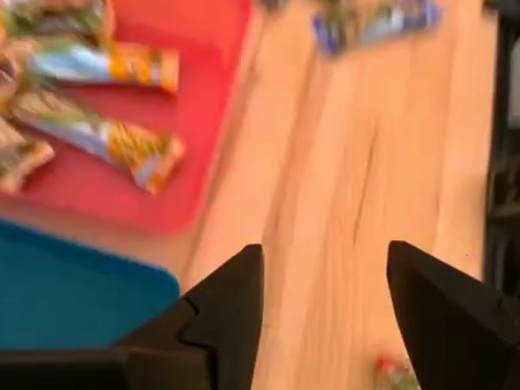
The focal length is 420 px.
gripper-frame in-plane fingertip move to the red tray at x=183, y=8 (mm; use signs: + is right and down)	[-94, -75]
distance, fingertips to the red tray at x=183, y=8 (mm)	292
